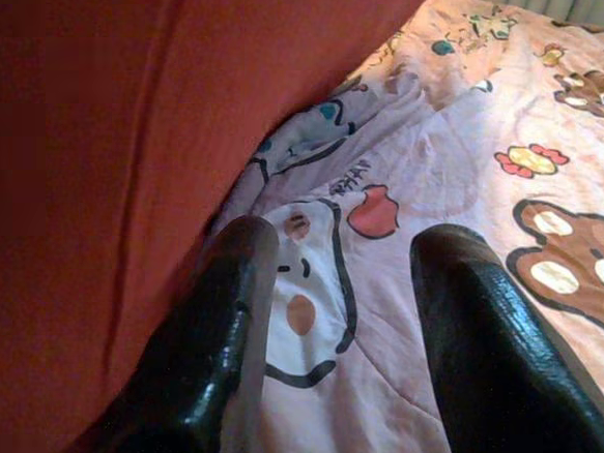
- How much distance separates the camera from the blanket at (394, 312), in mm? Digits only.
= 334
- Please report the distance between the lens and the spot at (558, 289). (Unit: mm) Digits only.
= 376
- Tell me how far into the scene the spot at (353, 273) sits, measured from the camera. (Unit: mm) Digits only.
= 370
